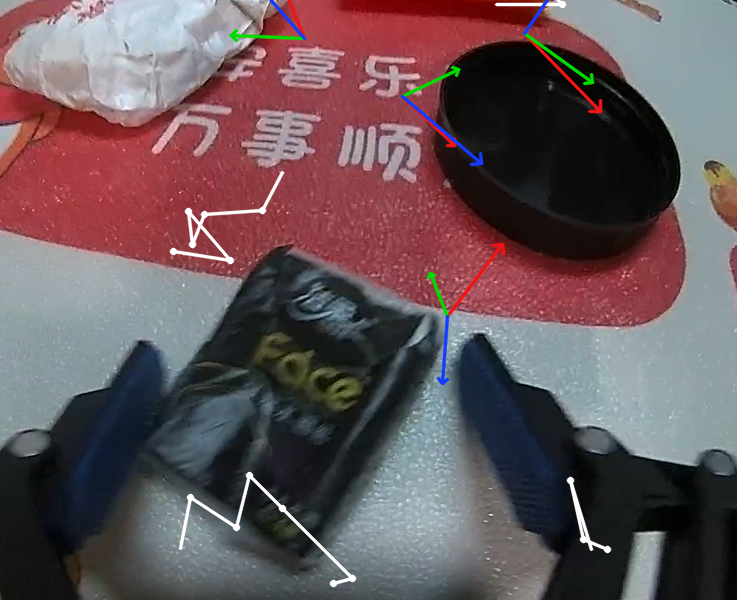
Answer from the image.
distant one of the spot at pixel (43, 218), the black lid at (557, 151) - The black lid at (557, 151)
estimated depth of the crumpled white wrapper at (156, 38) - 6 inches
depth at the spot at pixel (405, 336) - 4 inches
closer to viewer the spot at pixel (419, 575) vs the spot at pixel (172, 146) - The spot at pixel (419, 575)
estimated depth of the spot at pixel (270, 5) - 7 inches
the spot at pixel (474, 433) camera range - 5 inches
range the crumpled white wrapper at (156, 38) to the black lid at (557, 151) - 6 inches
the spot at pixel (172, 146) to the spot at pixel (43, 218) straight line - 2 inches
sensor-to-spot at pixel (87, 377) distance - 5 inches
